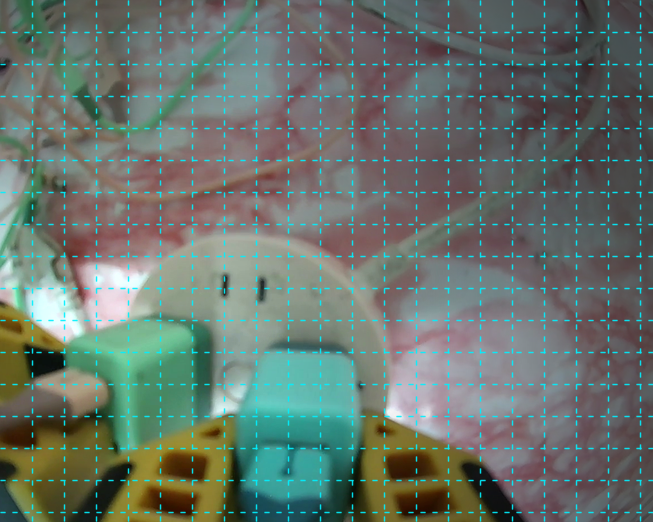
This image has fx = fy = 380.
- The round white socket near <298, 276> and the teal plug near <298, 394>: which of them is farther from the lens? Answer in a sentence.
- When the round white socket near <298, 276> and the teal plug near <298, 394> are compared by camera distance, the farther is the round white socket.
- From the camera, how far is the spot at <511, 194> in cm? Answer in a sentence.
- The spot at <511, 194> sits 15.0cm from the camera.
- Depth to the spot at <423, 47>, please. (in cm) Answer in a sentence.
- Measured from the camera, the spot at <423, 47> is 14.5cm away.
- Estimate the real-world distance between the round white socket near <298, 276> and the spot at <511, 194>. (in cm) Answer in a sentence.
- The Euclidean distance from the round white socket near <298, 276> to the spot at <511, 194> measures 10.4cm.
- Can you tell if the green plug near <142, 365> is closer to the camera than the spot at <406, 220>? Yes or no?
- yes
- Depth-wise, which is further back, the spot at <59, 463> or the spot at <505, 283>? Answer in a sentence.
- Depth comparison of the spot at <59, 463> and the spot at <505, 283>: the farther is the spot at <505, 283>.
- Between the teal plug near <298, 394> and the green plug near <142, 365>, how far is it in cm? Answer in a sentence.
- In the real scene, the green plug near <142, 365> and the teal plug near <298, 394> are separated by 3.9cm, point to point.
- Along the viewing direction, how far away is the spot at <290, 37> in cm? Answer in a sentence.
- The distance from the camera to the spot at <290, 37> comes out to 14.6cm.
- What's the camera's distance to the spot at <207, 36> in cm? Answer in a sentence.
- Looking through the camera, the spot at <207, 36> is about 14.6cm away.
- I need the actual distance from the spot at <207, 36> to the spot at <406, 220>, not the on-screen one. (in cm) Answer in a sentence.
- The vector from the spot at <207, 36> to the spot at <406, 220> has a length of 12.5cm.
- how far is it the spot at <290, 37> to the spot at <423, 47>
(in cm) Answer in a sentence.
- The distance from the spot at <290, 37> to the spot at <423, 47> is 6.0cm.
